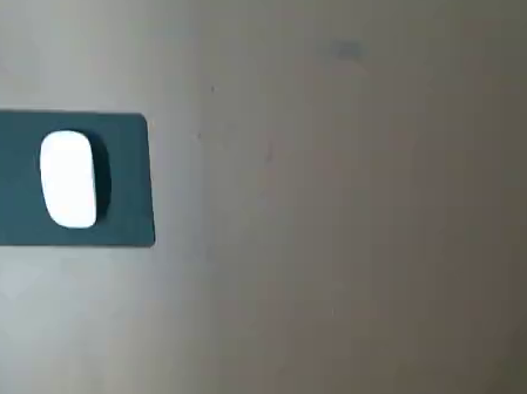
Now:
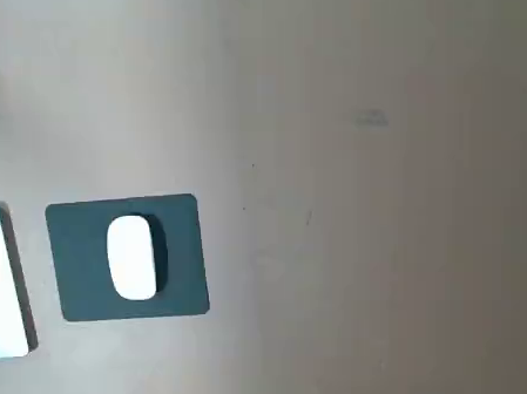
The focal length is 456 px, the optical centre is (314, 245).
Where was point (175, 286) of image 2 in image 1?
[118, 215]
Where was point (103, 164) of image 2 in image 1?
[37, 68]
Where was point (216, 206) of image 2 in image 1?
[169, 131]
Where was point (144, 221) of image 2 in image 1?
[85, 139]
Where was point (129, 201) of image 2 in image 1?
[68, 115]
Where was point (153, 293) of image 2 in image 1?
[92, 222]
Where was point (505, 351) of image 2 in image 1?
[454, 305]
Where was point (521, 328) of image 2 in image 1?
[472, 285]
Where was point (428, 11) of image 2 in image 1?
out of view
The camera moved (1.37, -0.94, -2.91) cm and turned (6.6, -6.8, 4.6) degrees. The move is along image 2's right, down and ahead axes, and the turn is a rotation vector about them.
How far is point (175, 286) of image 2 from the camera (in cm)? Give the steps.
Same point in image 1: (118, 215)
Lens distortion: small
Without the rotation = (118, 215) rotated by (-6.6, 6.8, -4.6) degrees = (180, 281)
Disparity in x = 180 - 175 = 5 px, too small to triangulate
Estimated depth ≈ 61.5 cm
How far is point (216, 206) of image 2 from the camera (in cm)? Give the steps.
Same point in image 1: (169, 131)
Lens distortion: small
Without the rotation = (169, 131) rotated by (-6.6, 6.8, -4.6) degrees = (223, 197)
Disparity in y = 197 - 206 = -9 px, too small to triangulate
Estimated depth ≈ 59.4 cm
